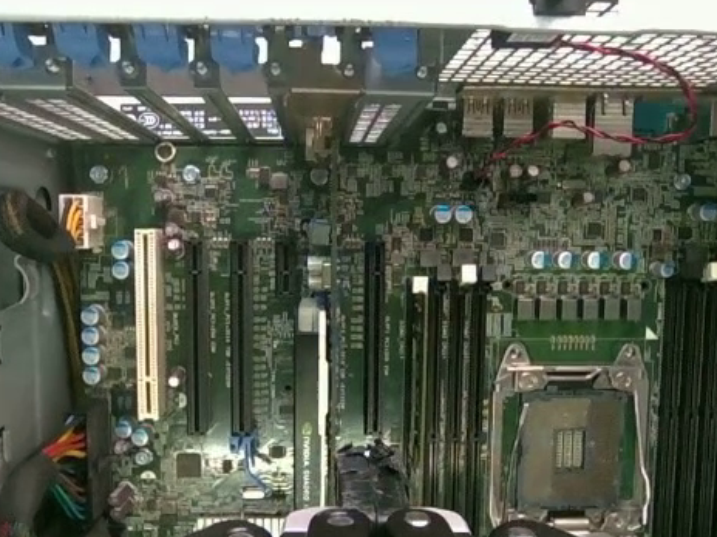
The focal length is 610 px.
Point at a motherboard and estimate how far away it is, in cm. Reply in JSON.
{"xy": [408, 249], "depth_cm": 28.3}
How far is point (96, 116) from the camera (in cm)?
21.1
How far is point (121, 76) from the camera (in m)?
0.168
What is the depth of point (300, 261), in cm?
28.0
